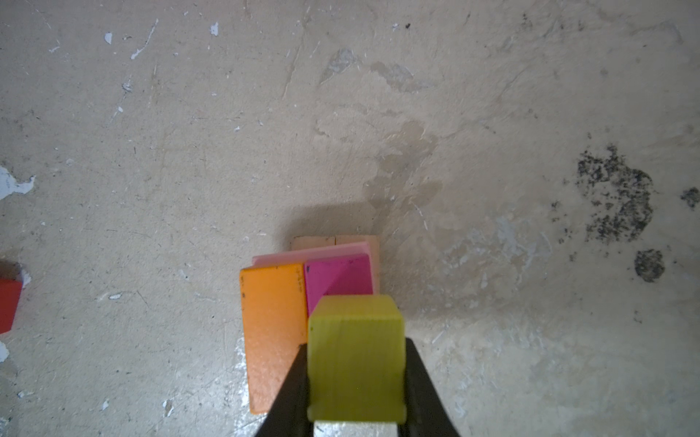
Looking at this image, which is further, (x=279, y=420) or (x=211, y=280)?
(x=211, y=280)

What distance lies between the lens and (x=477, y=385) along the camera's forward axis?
14.6 centimetres

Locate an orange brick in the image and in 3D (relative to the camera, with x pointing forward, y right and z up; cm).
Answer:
(272, 332), at (10.8, -3.4, -4.7)

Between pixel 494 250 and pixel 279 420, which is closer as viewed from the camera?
pixel 279 420

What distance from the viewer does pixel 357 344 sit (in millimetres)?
74

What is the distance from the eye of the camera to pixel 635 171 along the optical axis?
0.504ft

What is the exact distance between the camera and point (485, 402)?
0.475 ft

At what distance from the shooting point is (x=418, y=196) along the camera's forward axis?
154 mm

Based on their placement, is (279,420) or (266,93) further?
(266,93)

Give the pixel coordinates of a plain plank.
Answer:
(341, 241)

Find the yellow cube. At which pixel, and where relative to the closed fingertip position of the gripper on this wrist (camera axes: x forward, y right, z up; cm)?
(356,352), offset (-2.1, 0.3, 1.2)

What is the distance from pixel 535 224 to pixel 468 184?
0.046 m

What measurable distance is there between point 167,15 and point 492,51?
21.6 centimetres

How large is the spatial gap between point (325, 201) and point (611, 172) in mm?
180

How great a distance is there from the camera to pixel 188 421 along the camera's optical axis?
5.75 inches

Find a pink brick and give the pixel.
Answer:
(310, 257)

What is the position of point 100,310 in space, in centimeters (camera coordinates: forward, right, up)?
(15.1, -15.3, -5.4)

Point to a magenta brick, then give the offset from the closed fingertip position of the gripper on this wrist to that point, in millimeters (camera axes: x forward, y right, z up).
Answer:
(338, 275), offset (15, -4, 26)

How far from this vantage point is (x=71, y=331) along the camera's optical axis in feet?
0.494

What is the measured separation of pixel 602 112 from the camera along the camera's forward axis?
0.514 ft

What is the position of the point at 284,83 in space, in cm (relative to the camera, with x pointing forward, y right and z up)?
(16.0, -4.2, 8.2)
